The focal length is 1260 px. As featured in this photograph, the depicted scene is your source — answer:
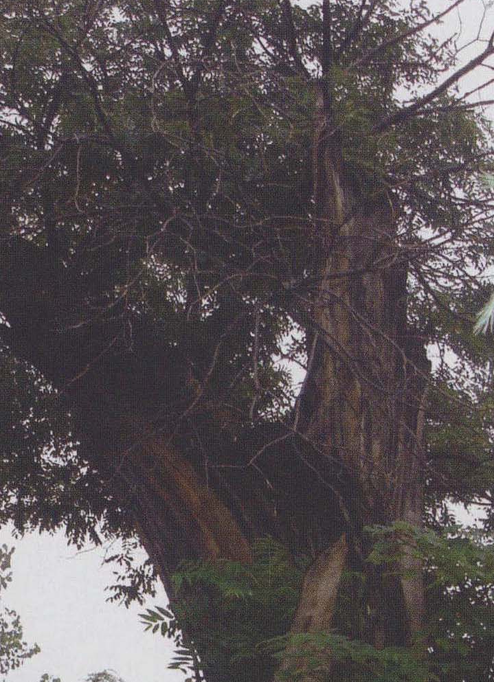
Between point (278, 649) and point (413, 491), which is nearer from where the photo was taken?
point (278, 649)

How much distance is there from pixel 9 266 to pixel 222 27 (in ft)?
5.21

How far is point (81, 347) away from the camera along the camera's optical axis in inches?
246

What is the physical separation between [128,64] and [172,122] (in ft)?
2.09

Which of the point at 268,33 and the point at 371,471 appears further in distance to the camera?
the point at 268,33

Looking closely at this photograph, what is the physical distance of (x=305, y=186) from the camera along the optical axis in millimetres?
6511

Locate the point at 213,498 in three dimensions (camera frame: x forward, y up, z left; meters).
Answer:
(5.80, -0.73, 0.15)

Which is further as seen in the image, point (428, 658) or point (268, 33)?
point (268, 33)

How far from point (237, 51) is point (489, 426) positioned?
2.36 meters

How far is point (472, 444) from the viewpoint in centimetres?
641

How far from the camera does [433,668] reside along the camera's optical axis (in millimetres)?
4763

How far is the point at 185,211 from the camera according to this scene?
6075 millimetres

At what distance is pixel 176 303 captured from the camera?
6.68 meters

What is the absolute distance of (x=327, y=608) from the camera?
498 cm

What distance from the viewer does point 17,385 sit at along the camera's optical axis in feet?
22.9

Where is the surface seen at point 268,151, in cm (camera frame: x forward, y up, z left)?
(647, 94, -10)

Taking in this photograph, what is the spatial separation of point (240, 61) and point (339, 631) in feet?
10.3

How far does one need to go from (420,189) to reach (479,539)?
7.28 ft

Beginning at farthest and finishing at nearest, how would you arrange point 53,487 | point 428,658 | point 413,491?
point 53,487, point 413,491, point 428,658

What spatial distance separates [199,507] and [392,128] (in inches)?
88.8

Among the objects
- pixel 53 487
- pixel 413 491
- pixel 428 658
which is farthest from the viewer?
pixel 53 487

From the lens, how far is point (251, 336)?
21.8ft

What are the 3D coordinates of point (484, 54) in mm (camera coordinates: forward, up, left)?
(6298, 1349, -1114)
